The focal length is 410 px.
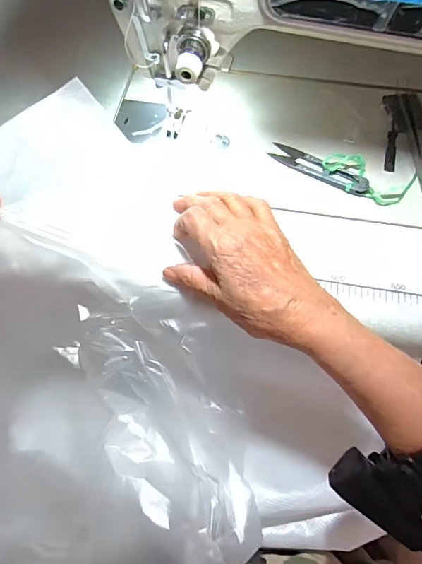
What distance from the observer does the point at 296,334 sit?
29.2cm

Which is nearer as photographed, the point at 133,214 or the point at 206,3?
the point at 206,3

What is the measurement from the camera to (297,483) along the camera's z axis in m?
0.372

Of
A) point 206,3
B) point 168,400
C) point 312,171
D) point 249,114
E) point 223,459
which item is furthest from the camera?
point 249,114

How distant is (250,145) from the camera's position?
41.0 cm

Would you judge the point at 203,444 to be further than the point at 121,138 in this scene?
No

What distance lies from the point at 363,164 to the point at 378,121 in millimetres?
64

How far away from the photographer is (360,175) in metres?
0.377

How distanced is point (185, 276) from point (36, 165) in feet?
0.629

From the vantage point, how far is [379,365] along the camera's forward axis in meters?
0.282

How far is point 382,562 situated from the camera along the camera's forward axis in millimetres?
394

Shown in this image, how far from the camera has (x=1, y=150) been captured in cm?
37.7

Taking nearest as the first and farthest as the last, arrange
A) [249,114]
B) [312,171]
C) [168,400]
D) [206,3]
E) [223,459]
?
[206,3], [223,459], [168,400], [312,171], [249,114]

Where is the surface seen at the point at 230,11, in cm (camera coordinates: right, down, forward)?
(1.3, -18.0, 27.3)

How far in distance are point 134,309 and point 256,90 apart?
277 millimetres

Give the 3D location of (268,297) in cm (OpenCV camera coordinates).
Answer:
(4.1, 1.1, 29.5)

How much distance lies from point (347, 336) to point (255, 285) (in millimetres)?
73

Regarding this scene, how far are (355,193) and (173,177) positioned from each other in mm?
176

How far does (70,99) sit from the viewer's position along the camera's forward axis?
0.385 metres

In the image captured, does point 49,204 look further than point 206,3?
Yes

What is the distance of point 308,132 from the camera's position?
419mm

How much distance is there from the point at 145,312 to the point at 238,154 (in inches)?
7.26

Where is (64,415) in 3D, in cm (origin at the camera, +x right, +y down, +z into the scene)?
(-14.4, 13.2, 40.3)
